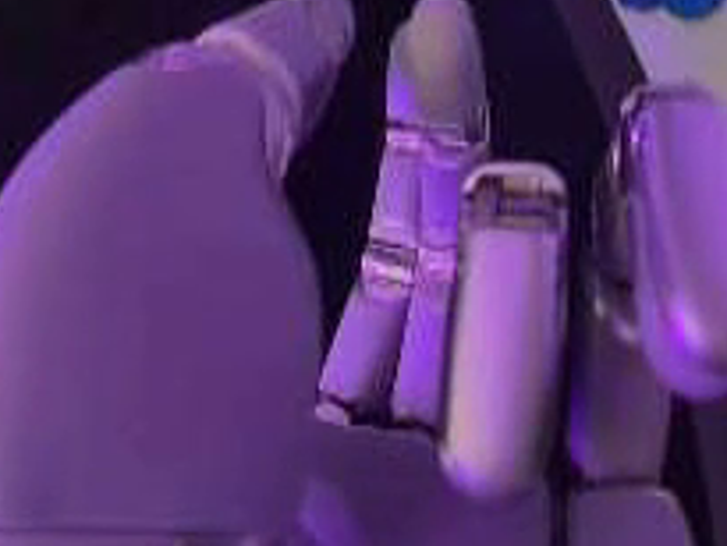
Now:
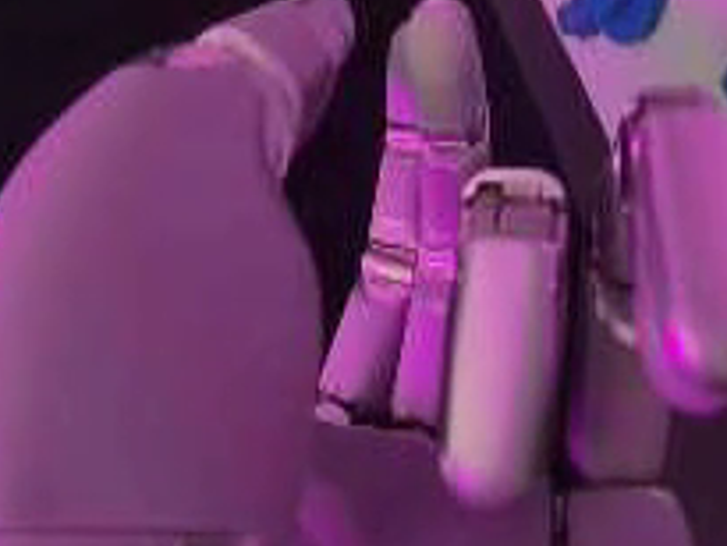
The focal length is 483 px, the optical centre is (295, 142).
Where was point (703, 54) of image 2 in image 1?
out of view
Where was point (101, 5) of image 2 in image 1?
out of view
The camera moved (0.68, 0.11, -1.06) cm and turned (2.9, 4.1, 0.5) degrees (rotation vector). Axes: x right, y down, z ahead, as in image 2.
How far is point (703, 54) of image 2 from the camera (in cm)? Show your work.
Match in image 1: out of view, so can't triangulate
Depth by eye ~ 15.3 cm
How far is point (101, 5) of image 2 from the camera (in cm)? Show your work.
Match in image 1: out of view, so can't triangulate
Depth by eye ~ 93.0 cm
